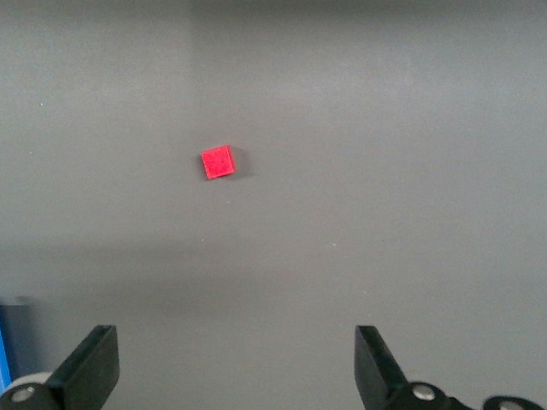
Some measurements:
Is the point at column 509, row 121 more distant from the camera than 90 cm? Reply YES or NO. NO.
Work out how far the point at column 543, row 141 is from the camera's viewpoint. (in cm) 57.4 cm.
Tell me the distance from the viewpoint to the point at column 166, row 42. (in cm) 53.8 cm.
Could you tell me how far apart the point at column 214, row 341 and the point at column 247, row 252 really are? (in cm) 15.0 cm.
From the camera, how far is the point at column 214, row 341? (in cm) 61.6 cm.
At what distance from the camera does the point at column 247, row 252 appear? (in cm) 59.2 cm.
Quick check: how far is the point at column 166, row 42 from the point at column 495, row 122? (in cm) 46.4 cm.
